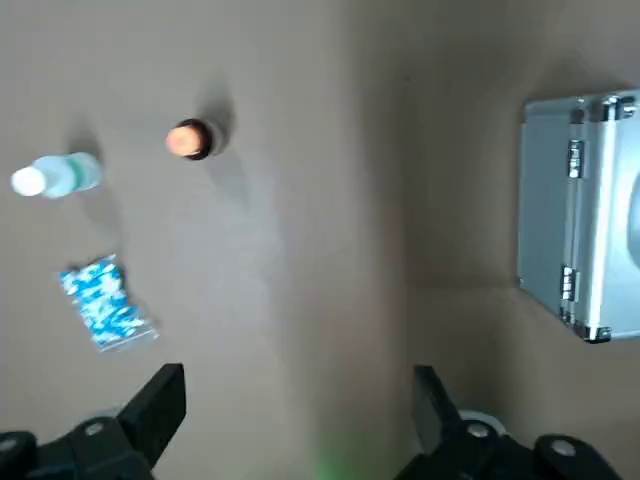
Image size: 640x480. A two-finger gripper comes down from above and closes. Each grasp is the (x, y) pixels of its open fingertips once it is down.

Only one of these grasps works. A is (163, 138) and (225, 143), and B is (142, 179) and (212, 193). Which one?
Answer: A

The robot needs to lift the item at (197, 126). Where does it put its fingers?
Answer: [[190, 109], [200, 169]]

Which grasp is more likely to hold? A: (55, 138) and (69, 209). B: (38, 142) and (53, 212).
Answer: B

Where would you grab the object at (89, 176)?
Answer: [[33, 144], [61, 211]]

